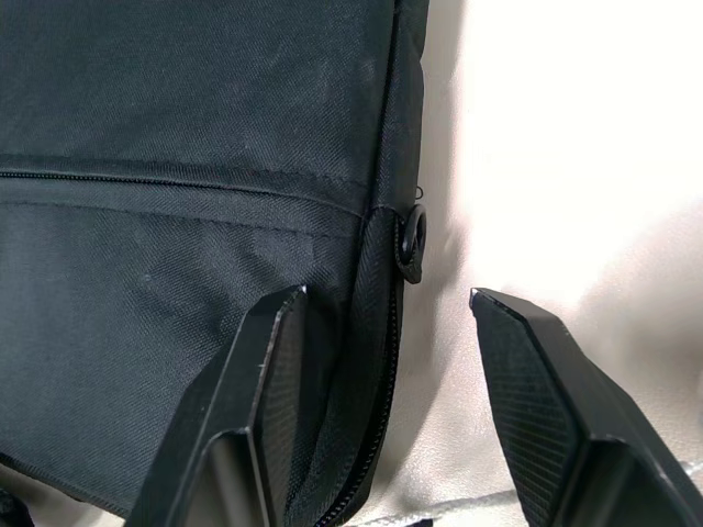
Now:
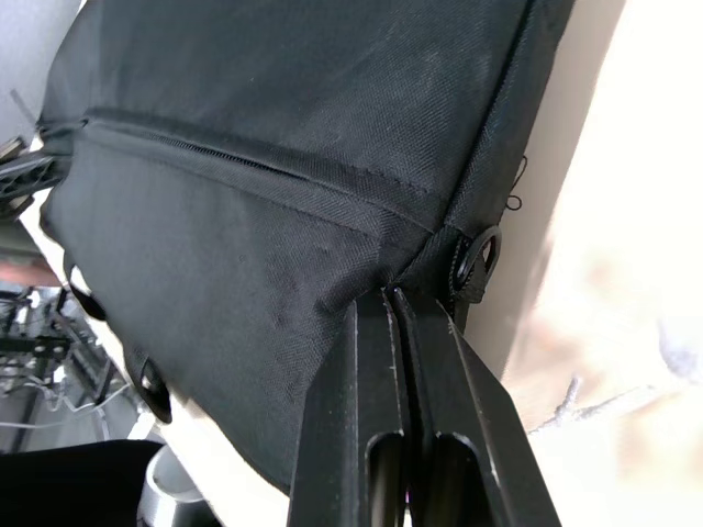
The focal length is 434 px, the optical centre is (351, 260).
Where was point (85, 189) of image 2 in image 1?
out of view
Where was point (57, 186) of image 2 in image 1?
out of view
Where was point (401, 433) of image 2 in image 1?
on the gripper
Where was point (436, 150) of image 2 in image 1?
moved
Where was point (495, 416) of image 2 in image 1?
on the gripper
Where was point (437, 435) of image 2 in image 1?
on the gripper
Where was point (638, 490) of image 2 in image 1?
out of view
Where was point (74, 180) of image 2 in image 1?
out of view
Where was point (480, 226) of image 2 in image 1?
on the gripper
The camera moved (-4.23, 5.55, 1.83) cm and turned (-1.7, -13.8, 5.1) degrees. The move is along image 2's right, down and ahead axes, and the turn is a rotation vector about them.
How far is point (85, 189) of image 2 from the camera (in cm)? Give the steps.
Match in image 1: out of view, so can't triangulate
Depth ≈ 24.5 cm
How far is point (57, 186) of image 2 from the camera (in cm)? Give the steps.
Match in image 1: out of view, so can't triangulate
Depth ≈ 28.4 cm
